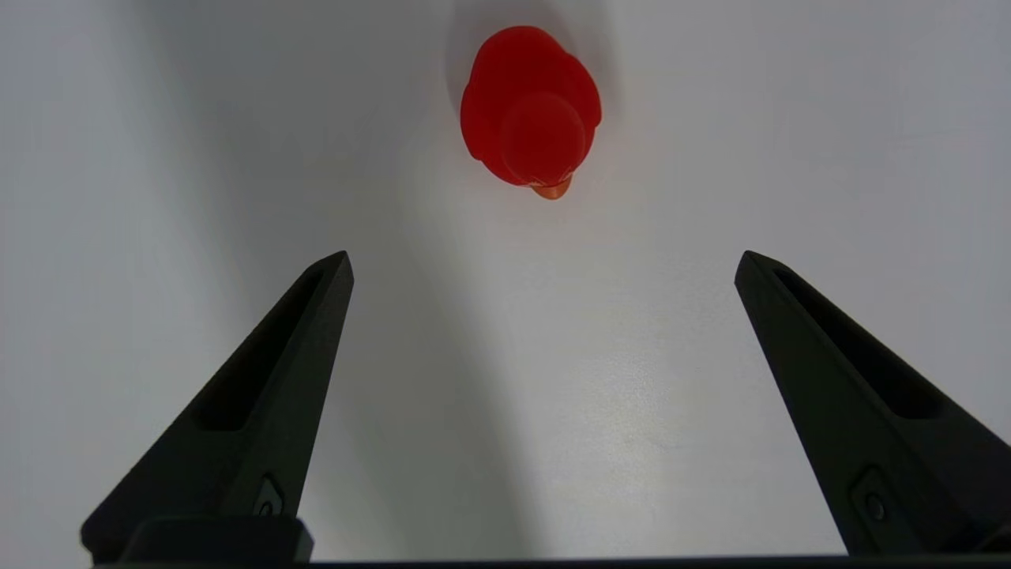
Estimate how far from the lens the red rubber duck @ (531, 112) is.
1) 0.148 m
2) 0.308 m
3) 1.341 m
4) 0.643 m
1) 0.148 m
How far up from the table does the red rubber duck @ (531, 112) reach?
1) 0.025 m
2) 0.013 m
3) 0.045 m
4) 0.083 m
3) 0.045 m
